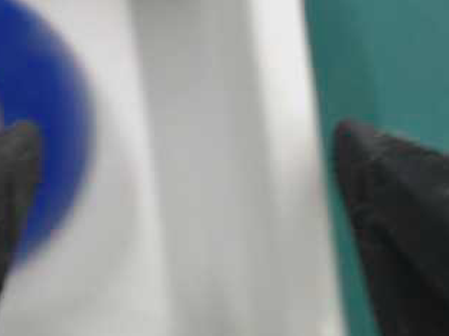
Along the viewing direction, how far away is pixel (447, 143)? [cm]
Around 21.3 cm.
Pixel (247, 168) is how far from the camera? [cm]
It's 19.3 cm away.
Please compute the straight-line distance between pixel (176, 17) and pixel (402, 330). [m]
Looks like 0.109 m.
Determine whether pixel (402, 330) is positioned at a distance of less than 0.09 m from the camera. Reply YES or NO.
NO
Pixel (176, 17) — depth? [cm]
It's about 22.0 cm away.
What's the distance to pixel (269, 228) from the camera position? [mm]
181 mm or so.
